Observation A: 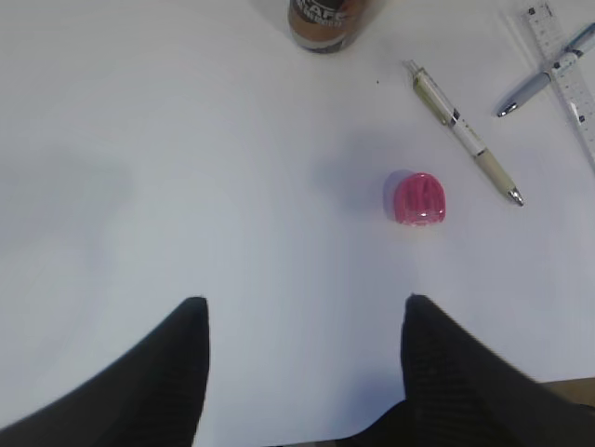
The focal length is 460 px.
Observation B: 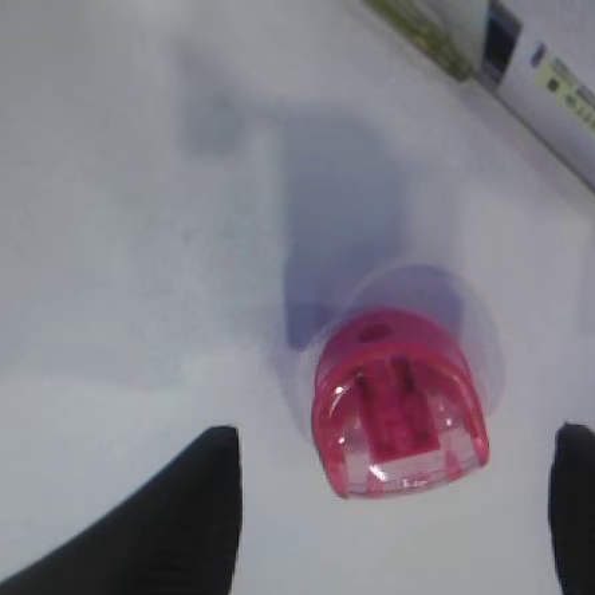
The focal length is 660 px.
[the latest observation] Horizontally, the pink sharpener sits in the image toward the right.
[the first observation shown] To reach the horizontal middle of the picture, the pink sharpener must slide left.
